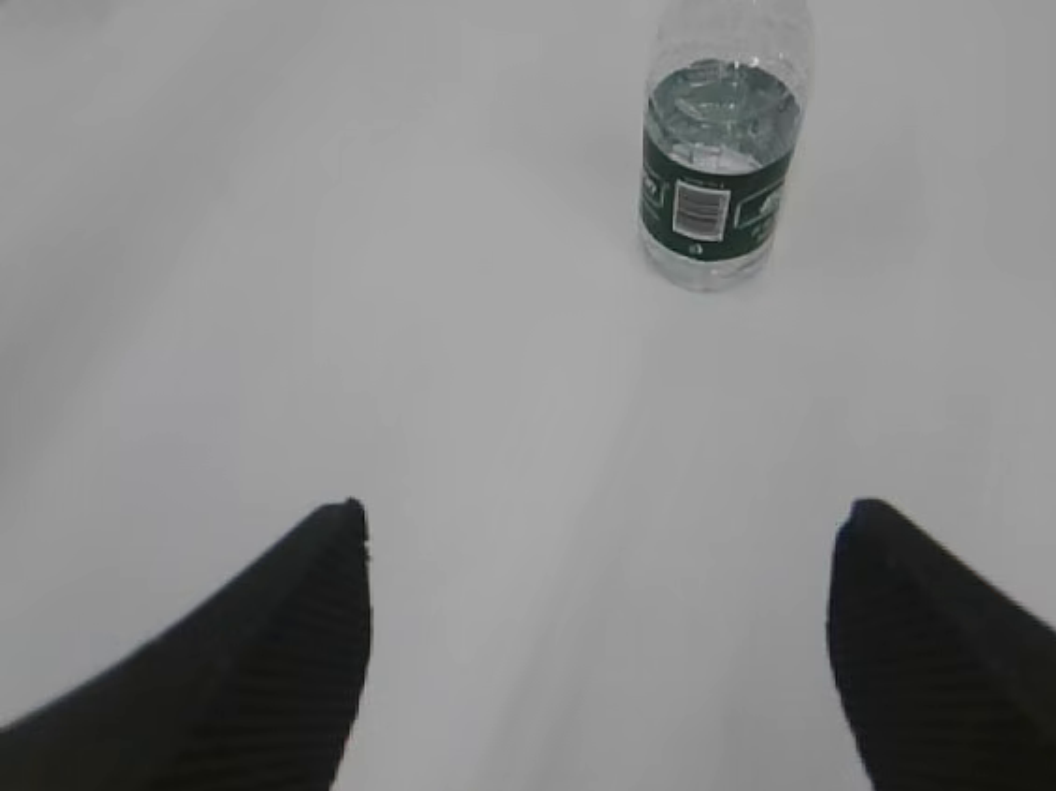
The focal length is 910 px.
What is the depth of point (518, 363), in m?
0.389
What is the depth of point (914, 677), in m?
0.094
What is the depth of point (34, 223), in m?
0.432
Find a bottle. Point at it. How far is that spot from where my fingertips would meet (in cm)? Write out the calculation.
Where the fingertips would meet: pixel (593, 534), depth ≈ 12.1 cm
Bottle: pixel (733, 58), depth ≈ 31.1 cm
Ahead = object depth − fingertip depth = 31.1 − 12.1 = 19.0 cm
Right of the fingertips ≈ 4.6 cm
Down from the fingertips ≈ -12.1 cm
Distance = √(ahead² + right² + down²) = √(19.0² + 4.6² + (-12.1)²) = 23.0 cm
